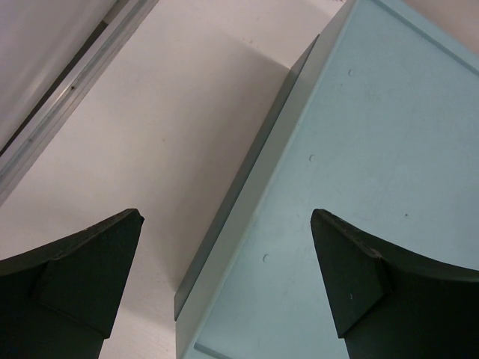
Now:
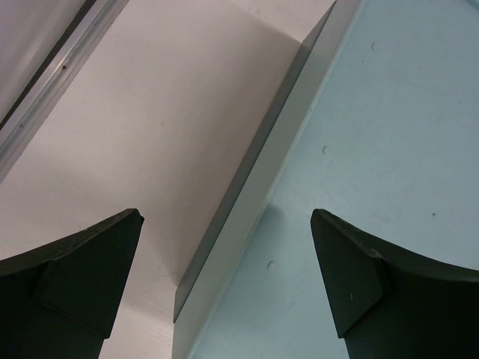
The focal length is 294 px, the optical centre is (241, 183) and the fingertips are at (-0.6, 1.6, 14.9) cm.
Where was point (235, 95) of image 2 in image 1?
[231, 114]
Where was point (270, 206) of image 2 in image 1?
[265, 207]
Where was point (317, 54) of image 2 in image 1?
[303, 79]
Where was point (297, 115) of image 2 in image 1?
[287, 129]
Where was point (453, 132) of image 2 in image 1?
[420, 144]
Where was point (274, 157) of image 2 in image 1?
[267, 165]
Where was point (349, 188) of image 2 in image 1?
[332, 191]
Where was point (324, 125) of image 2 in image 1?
[310, 137]
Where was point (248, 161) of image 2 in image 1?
[244, 171]
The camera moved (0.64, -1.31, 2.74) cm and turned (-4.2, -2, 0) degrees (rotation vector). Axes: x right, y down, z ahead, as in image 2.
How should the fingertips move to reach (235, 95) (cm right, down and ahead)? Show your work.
Same point in image 1: (231, 114)
Lens distortion: small
Without the rotation = (231, 114) rotated by (4.2, 2, 0) degrees = (241, 91)
Disparity in x = 241 - 235 = 6 px, too small to triangulate
Estimated depth ≈ 34.1 cm
Right of the camera = (x - centre x) · depth / focal length = (235 - 241) · 34.1 / 294 = -0.7 cm
Down from the camera = (y - centre y) · depth / focal length = (95 - 183) · 34.1 / 294 = -10.2 cm
Offset = (right, down, depth) - fingertips = (-0.7, -10.2, 34.1) - (-0.6, 1.6, 14.9) = (-0.1, -11.8, 19.2) cm
Between the fingers? no
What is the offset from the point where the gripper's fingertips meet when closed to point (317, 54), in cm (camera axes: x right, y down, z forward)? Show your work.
Same point in image 1: (303, 79)
Lens distortion: small
Without the rotation = (303, 79) rotated by (4.2, 2, 0) degrees = (316, 53)
Disparity in x = 316 - 317 = -1 px, too small to triangulate
Estimated depth ≈ 23.5 cm
Right of the camera = (x - centre x) · depth / focal length = (317 - 241) · 23.5 / 294 = 6.1 cm
Down from the camera = (y - centre y) · depth / focal length = (54 - 183) · 23.5 / 294 = -10.3 cm
Offset = (right, down, depth) - fingertips = (6.1, -10.3, 23.5) - (-0.6, 1.6, 14.9) = (6.7, -11.9, 8.6) cm
Between the fingers? no
